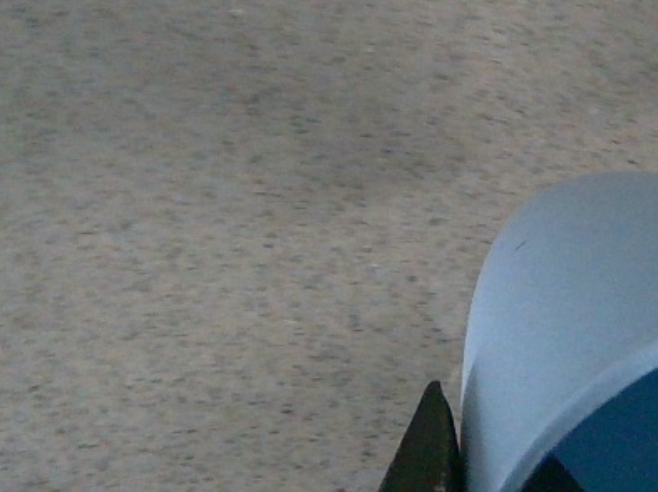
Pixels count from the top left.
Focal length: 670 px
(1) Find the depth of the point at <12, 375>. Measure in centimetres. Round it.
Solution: About 30 centimetres.
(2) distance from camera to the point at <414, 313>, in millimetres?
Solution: About 276 millimetres.
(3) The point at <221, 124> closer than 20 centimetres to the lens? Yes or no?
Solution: No.
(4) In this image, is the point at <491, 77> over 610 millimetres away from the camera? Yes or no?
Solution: No.
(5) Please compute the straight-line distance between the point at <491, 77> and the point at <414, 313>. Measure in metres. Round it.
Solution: About 0.10 metres.
